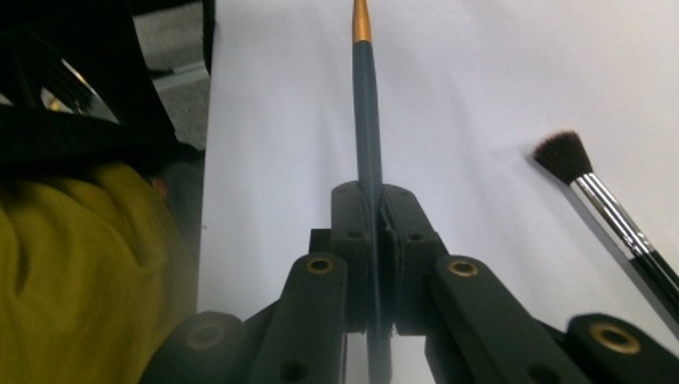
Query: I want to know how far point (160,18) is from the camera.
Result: about 1.636 meters
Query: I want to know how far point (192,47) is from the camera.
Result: about 1.484 meters
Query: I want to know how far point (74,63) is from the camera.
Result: about 0.361 meters
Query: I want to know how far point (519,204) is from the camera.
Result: about 0.196 meters
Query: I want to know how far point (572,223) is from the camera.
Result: about 0.186 meters
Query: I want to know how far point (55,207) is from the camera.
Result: about 0.282 meters
